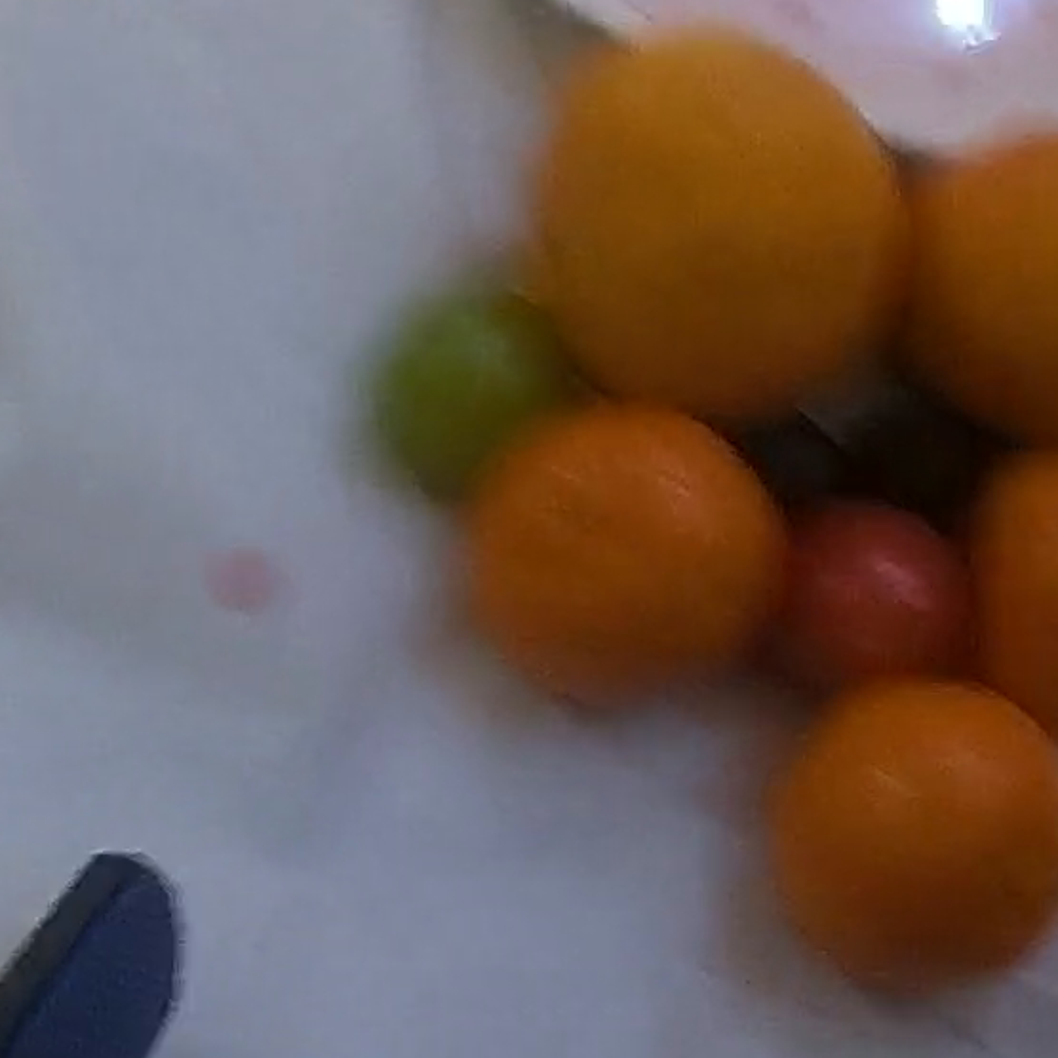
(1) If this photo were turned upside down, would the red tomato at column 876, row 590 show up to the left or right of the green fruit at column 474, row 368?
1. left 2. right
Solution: 1
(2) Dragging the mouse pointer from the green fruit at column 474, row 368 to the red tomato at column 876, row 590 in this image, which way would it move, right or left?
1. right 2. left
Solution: 1
